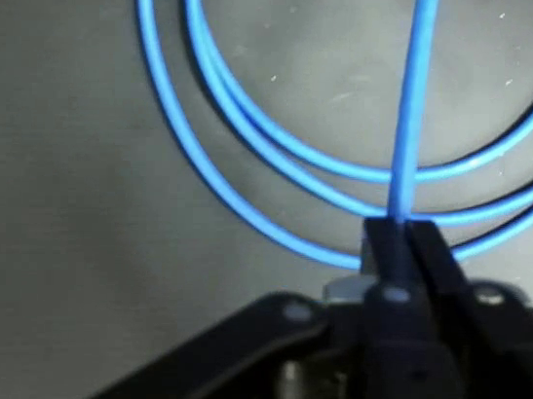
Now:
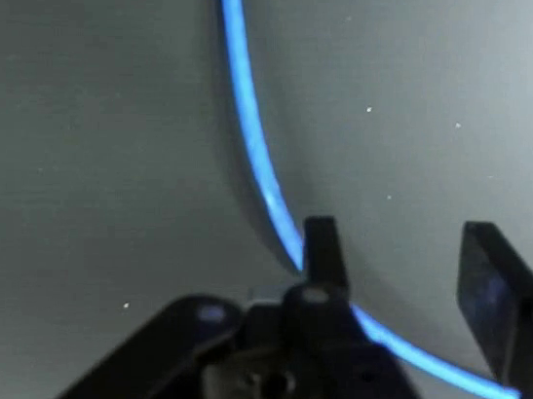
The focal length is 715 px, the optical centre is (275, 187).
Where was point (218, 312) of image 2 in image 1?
on the gripper
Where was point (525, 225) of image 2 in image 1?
out of view
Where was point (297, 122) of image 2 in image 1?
out of view
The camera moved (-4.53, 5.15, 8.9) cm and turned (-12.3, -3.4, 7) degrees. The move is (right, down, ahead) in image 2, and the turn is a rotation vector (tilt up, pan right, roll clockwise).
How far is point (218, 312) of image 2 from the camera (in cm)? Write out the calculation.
Match in image 1: it moves with the camera, so can't triangulate
Depth ≈ 11.9 cm
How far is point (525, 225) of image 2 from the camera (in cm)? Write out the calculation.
Match in image 1: out of view, so can't triangulate
Depth ≈ 24.3 cm
